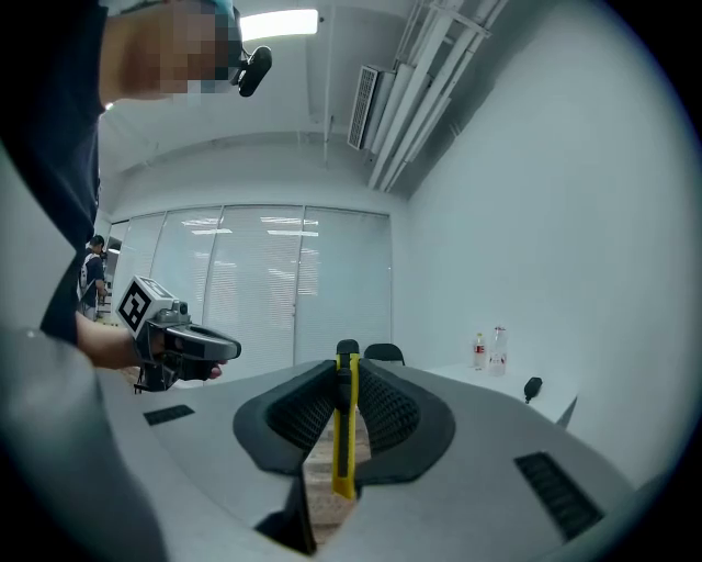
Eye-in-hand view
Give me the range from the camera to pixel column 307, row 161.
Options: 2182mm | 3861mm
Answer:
2182mm
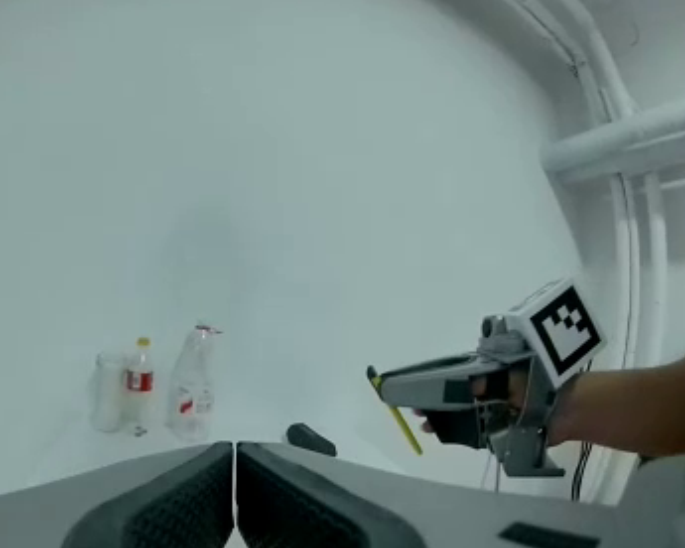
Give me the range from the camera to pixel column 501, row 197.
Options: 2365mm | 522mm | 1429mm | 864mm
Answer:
1429mm
